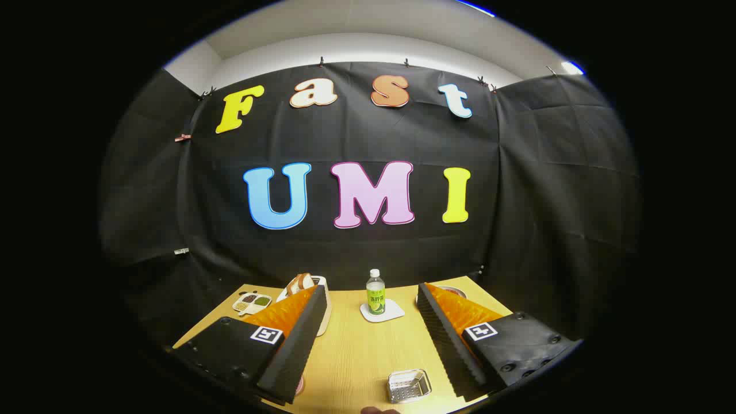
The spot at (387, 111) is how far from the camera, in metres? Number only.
0.755

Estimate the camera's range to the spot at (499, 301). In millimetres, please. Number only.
805

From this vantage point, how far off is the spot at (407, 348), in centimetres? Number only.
39.4

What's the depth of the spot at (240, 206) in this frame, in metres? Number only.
0.744

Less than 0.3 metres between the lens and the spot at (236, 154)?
Nope

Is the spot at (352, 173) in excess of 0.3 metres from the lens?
Yep

